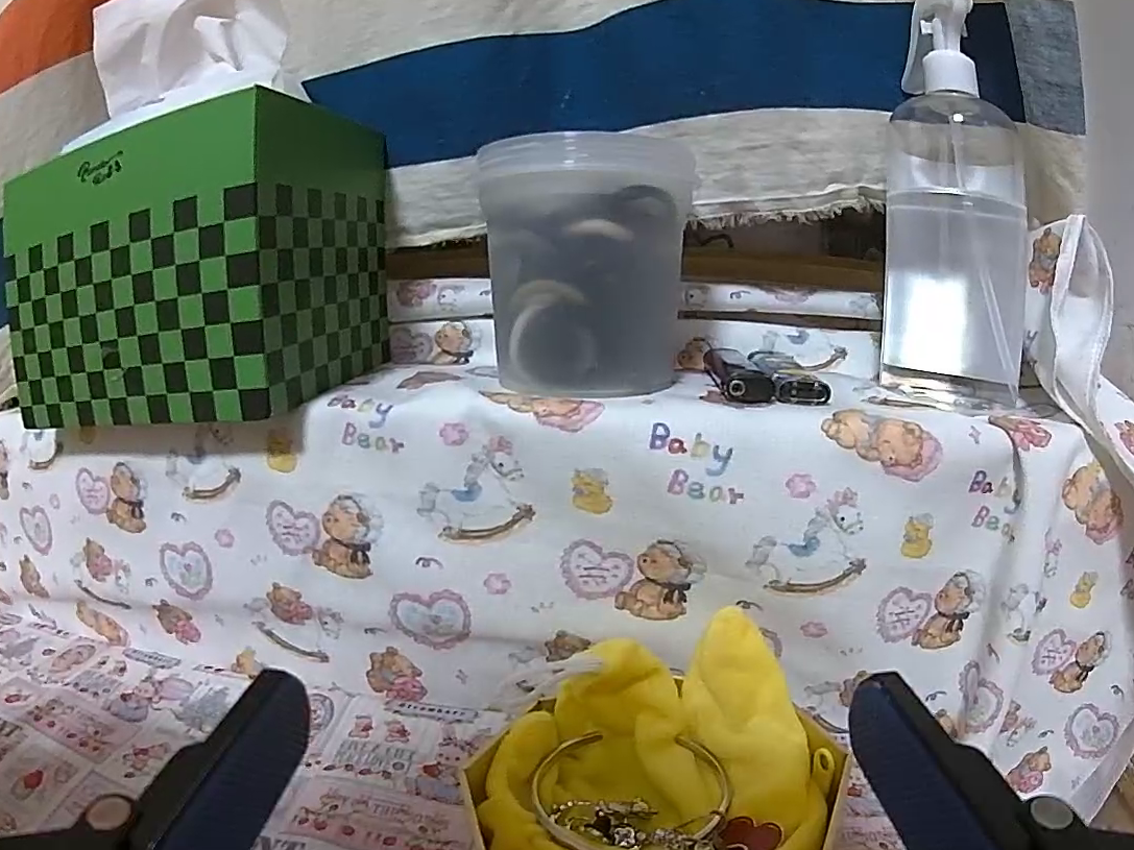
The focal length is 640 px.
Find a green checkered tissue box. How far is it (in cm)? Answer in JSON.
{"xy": [195, 268], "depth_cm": 20.5}
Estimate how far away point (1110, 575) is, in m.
0.23
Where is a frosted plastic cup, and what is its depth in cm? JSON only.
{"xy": [583, 212], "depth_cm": 22.6}
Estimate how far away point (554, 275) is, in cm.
23.8
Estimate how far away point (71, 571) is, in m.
0.28
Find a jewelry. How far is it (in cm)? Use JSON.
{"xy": [600, 828], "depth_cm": 19.1}
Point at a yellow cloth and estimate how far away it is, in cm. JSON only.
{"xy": [733, 706], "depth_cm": 21.4}
